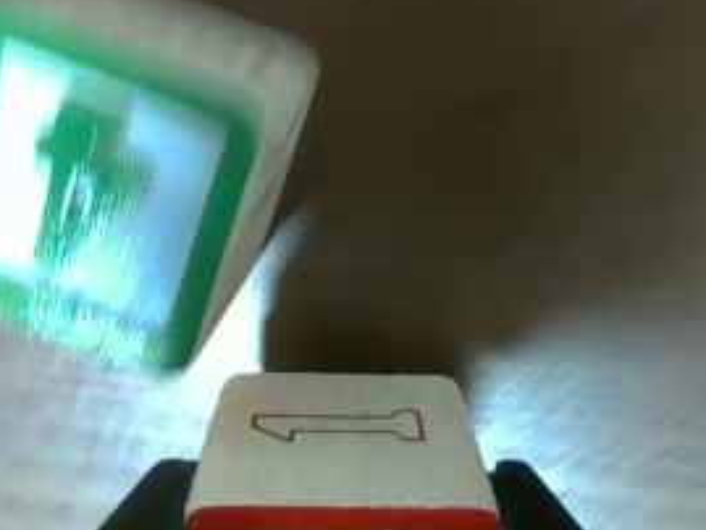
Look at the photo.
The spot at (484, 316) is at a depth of 11.1 cm.
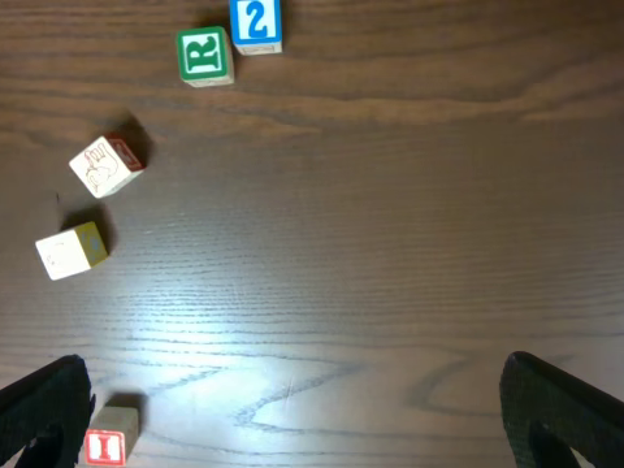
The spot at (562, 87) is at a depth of 29.6 cm.
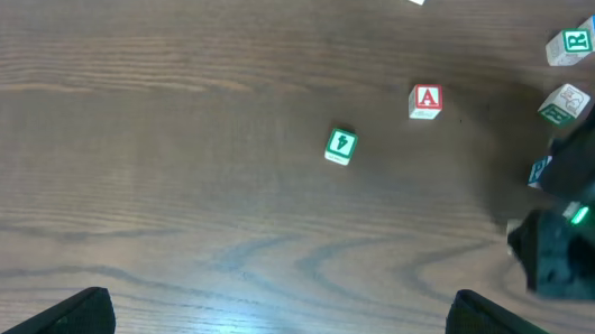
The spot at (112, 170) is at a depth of 45.1 cm.
